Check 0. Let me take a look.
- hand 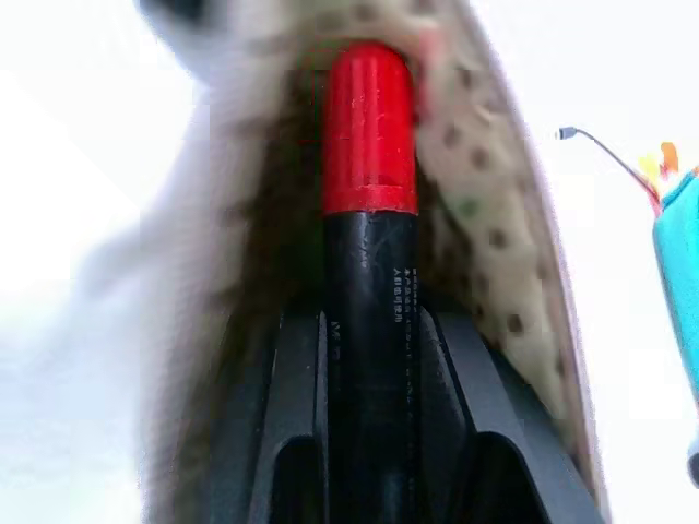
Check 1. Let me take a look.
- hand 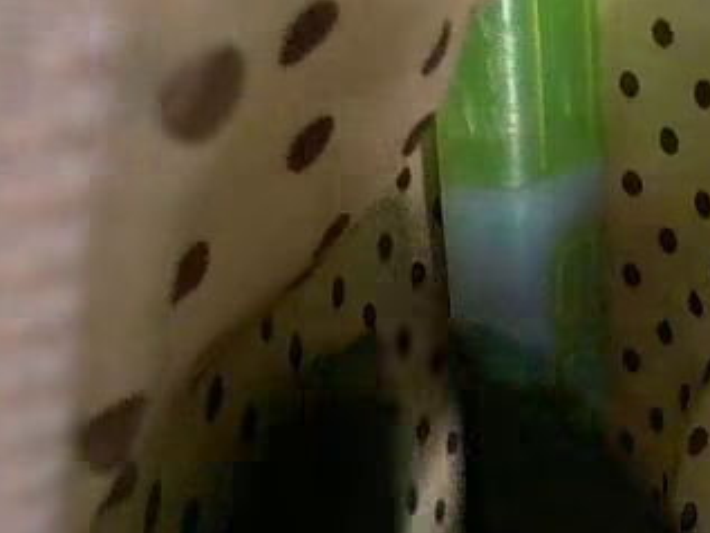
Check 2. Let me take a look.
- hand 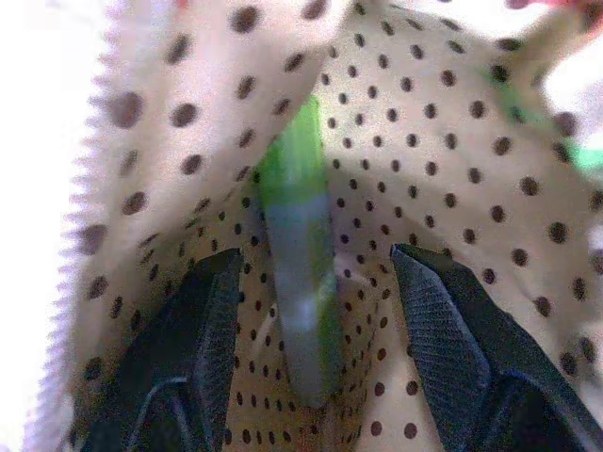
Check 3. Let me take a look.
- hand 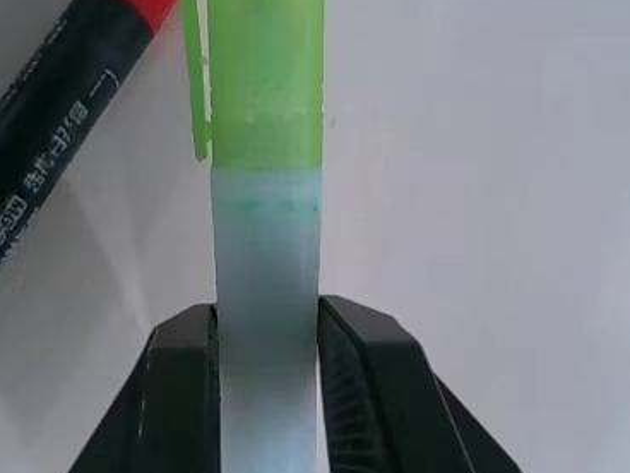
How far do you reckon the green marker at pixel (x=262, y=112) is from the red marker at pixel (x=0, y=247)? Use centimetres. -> 6.7 centimetres
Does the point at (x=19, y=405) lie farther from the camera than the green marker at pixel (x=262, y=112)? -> yes
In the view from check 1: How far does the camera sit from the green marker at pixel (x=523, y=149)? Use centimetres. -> 10.0 centimetres
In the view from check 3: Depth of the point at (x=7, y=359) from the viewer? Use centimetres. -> 13.5 centimetres
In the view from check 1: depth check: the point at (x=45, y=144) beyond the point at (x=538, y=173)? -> no
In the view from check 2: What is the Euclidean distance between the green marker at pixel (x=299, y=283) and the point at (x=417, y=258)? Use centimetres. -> 5.3 centimetres
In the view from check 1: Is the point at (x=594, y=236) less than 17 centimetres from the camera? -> yes
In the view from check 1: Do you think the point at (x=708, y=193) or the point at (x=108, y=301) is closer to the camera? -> the point at (x=108, y=301)
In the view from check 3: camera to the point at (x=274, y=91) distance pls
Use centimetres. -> 8.8 centimetres
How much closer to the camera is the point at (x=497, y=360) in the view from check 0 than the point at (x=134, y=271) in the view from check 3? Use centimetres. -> 7.5 centimetres
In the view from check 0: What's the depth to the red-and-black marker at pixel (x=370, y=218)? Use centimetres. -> 7.8 centimetres
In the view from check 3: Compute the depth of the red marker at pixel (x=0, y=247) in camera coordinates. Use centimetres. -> 12.4 centimetres
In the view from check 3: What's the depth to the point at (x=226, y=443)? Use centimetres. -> 9.8 centimetres
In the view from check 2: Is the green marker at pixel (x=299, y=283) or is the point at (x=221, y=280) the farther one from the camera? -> the green marker at pixel (x=299, y=283)
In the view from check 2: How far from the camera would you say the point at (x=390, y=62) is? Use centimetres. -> 9.7 centimetres
